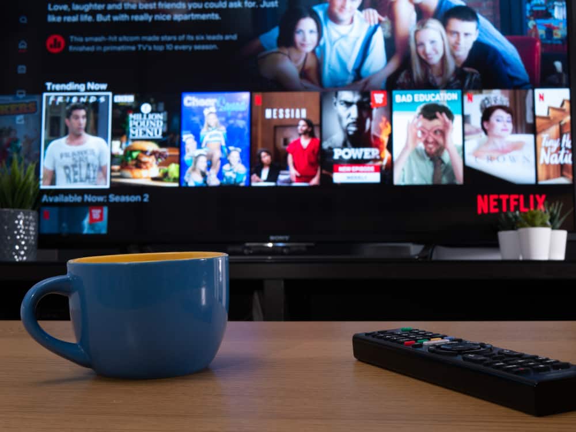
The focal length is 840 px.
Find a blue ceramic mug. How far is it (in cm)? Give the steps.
Pixel: (139, 312)
Endpoints: (22, 319), (227, 307)
Span in the image = sqrt((227 - 22)**2 + (319 - 307)**2) = 205 px
Real span ~ 14.1 cm
Depth = focal length * real span / span in the image = 840 * 14.1 / 205 = 57.8 cm
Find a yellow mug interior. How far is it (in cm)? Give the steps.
Pixel: (148, 257)
Endpoints: (68, 261), (225, 254)
Span in the image = sqrt((225 - 68)**2 + (261 - 254)**2) = 157 px
Real span ~ 11.3 cm
Depth = focal length * real span / span in the image = 840 * 11.3 / 157 = 60.5 cm
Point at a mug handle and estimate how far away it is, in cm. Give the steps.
Pixel: (37, 329)
Endpoints: (36, 283), (81, 365)
Span in the image = sqrt((81 - 36)**2 + (365 - 283)**2) = 94 px
Real span ~ 6.4 cm
Depth = focal length * real span / span in the image = 840 * 6.4 / 94 = 57.2 cm
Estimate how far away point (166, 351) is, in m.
0.57
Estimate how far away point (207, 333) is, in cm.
58.3
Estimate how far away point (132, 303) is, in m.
0.57
